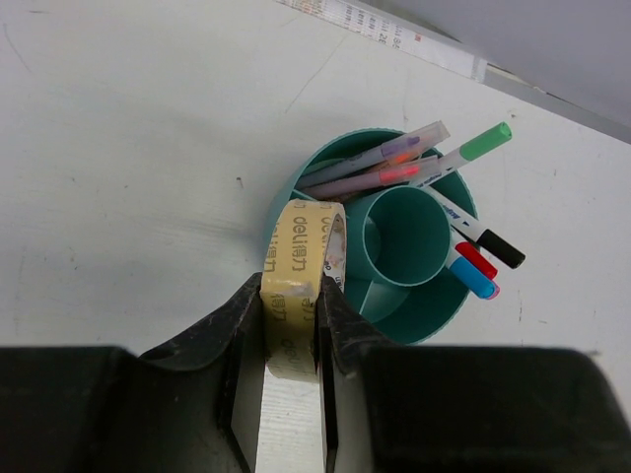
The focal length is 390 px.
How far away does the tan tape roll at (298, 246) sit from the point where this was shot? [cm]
12.2

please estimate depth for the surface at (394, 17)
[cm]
39.8

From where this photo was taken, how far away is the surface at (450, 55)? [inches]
16.2

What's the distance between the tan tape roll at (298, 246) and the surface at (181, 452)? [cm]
7.1

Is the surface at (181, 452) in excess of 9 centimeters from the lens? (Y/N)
N

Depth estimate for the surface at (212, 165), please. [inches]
12.7

